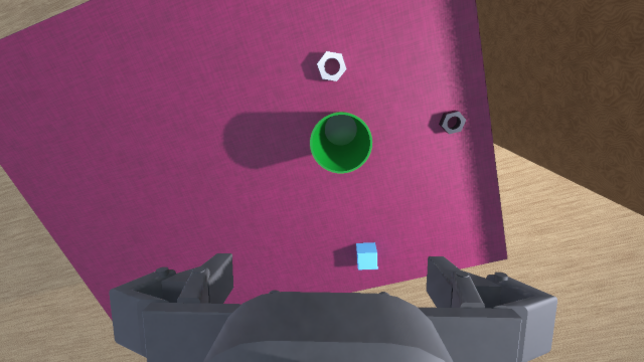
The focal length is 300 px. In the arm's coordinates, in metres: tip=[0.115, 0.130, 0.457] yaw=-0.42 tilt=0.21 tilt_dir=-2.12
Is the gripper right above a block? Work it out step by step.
Block: pixel (366, 255)
Spot straight below the gripper: (336, 128)
Offset right in the picture ≈ 0.059 m
Offset up in the picture ≈ -0.226 m
Picture right, in the arm's axes = (cos(yaw), sin(yaw)) = (cos(-0.42), sin(-0.42)) = (0.913, -0.408)
Picture up, in the arm's axes = (-sin(yaw), cos(yaw)) = (0.408, 0.913)
Move = offset right * picture right + offset up * picture up = 0.059 * (0.913, -0.408) + (-0.226) * (0.408, 0.913) = (-0.038, -0.230) m
Goal = tip + move = (0.115, 0.130) + (-0.038, -0.230) = (0.077, -0.100) m
Distance to move = sqrt((-0.038)^2 + (-0.230)^2) = 0.233 m
Lined up (within 0.02 m)? 0.233 >= 0.02, so no
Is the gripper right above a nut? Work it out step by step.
Nut: pixel (323, 61)
Spot straight below the gripper: (336, 128)
Offset right in the picture ≈ -0.021 m
Offset up in the picture ≈ 0.103 m
Picture right, in the arm's axes = (cos(yaw), sin(yaw)) = (cos(-0.42), sin(-0.42)) = (0.913, -0.408)
Picture up, in the arm's axes = (-sin(yaw), cos(yaw)) = (0.408, 0.913)
Move = offset right * picture right + offset up * picture up = -0.021 * (0.913, -0.408) + 0.103 * (0.408, 0.913) = (0.023, 0.103) m
Goal = tip + move = (0.115, 0.130) + (0.023, 0.103) = (0.138, 0.233) m
Distance to move = sqrt(0.023^2 + 0.103^2) = 0.106 m
Lined up (within 0.02 m)? 0.106 >= 0.02, so no
